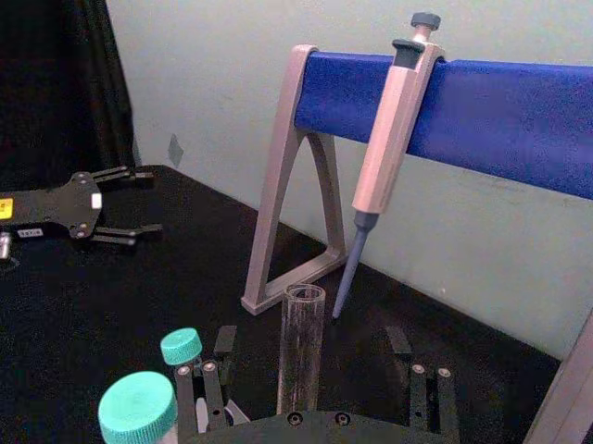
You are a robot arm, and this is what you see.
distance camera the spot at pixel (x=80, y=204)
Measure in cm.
~34.0 cm

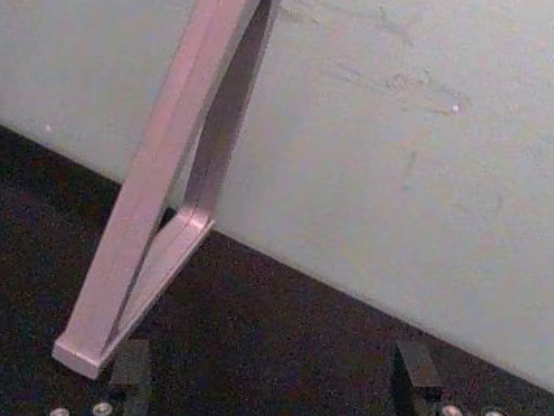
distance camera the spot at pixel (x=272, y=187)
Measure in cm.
~43.0 cm

